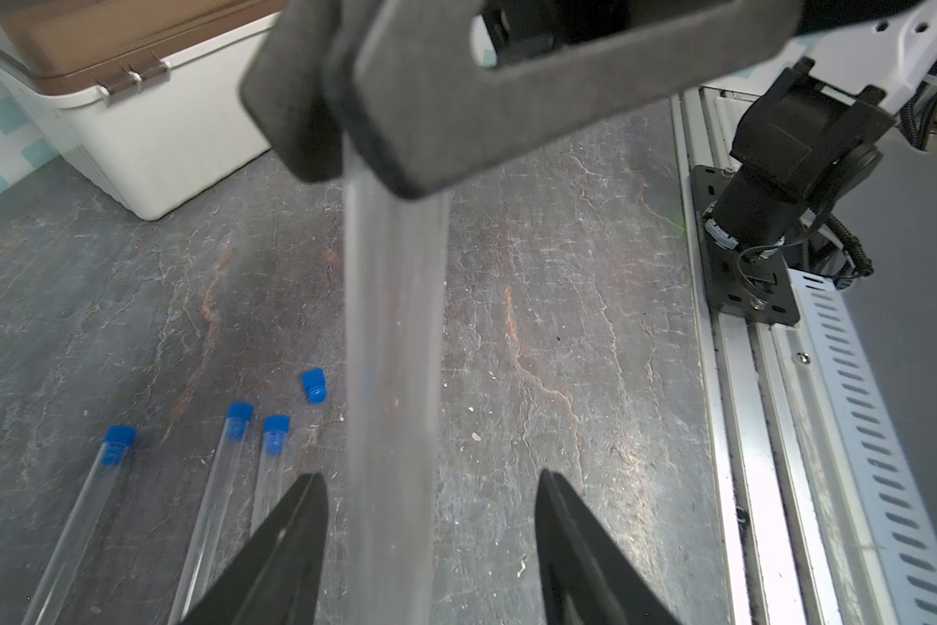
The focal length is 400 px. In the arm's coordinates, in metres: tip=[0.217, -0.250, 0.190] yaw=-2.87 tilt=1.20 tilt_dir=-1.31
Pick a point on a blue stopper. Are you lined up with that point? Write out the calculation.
Blue stopper: at (312, 379)
Where the gripper would land, going straight down: (425, 590)
Error right in the image ≈ -0.084 m
Error up in the image ≈ 0.116 m
Image right, in the arm's axes = (cos(yaw), sin(yaw)) = (cos(-2.87), sin(-2.87)) = (-0.963, -0.268)
Image up, in the arm's axes = (-sin(yaw), cos(yaw)) = (0.268, -0.963)
Move = error right × image right + error up × image up = -0.084 × (-0.963, -0.268) + 0.116 × (0.268, -0.963) = (0.112, -0.089) m
Goal = tip + move = (0.217, -0.250) + (0.112, -0.089) = (0.329, -0.339) m
Length of the move = √(0.112² + (-0.089)²) = 0.143 m
Lined up (within 0.02 m)? 0.143 ≥ 0.02, so no
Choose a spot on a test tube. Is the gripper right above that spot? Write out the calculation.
Test tube: at (48, 600)
Where the gripper would land, going straight down: (425, 590)
Error right in the image ≈ -0.211 m
Error up in the image ≈ -0.005 m
Image right, in the arm's axes = (cos(yaw), sin(yaw)) = (cos(-2.87), sin(-2.87)) = (-0.963, -0.268)
Image up, in the arm's axes = (-sin(yaw), cos(yaw)) = (0.268, -0.963)
Move = error right × image right + error up × image up = -0.211 × (-0.963, -0.268) + (-0.005) × (0.268, -0.963) = (0.202, 0.061) m
Goal = tip + move = (0.217, -0.250) + (0.202, 0.061) = (0.419, -0.189) m
Length of the move = √(0.202² + 0.061²) = 0.211 m
Lined up (within 0.02 m)? 0.211 ≥ 0.02, so no
